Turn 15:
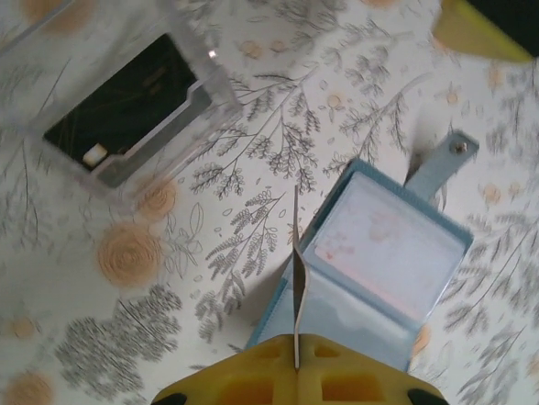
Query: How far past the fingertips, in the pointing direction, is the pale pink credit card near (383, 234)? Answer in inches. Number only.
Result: 5.6
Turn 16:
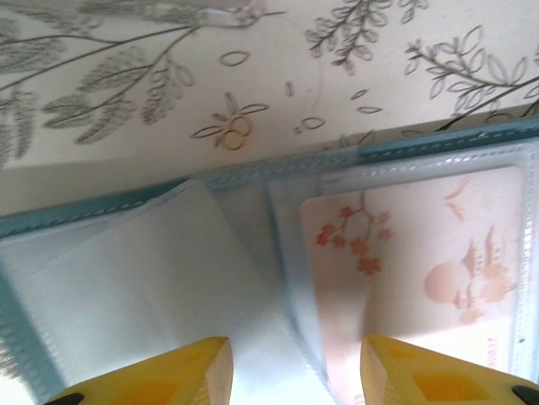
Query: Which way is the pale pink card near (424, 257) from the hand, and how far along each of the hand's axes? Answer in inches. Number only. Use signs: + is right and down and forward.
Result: [1.3, -0.9, 0.4]
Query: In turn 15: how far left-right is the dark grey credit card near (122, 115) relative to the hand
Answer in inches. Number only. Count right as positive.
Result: -3.7
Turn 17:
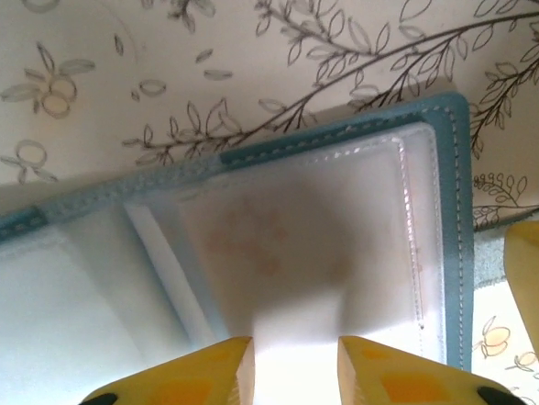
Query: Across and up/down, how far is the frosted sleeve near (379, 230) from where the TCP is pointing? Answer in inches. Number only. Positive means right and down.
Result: [0.8, -1.1]
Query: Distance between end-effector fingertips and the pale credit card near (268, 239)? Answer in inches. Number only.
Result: 1.2
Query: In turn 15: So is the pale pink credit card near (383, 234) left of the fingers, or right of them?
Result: right
